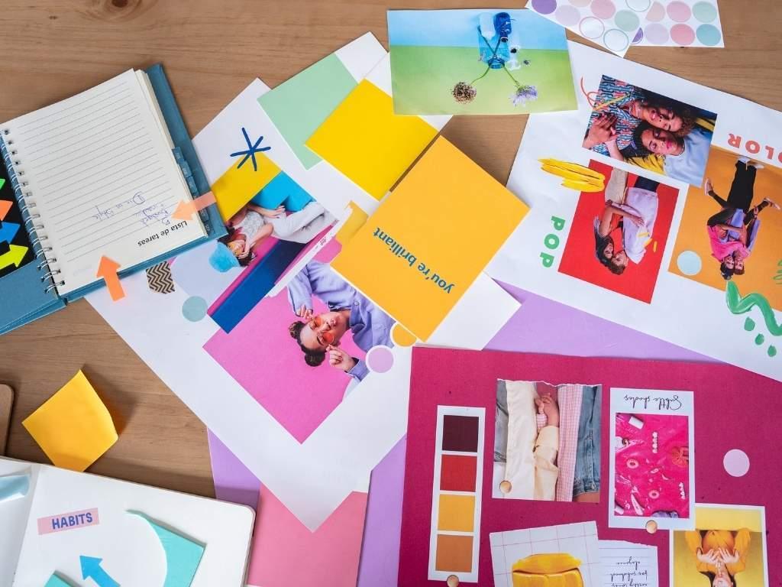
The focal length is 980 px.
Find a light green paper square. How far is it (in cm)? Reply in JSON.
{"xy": [307, 103], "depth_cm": 100.4}
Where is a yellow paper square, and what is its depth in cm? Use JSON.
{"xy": [430, 238], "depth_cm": 96.5}
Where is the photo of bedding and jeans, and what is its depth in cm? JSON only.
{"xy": [547, 442], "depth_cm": 93.9}
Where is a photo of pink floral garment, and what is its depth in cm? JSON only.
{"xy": [651, 465], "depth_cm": 93.5}
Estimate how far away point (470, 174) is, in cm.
97.4
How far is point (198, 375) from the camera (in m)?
0.950
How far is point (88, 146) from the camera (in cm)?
97.9
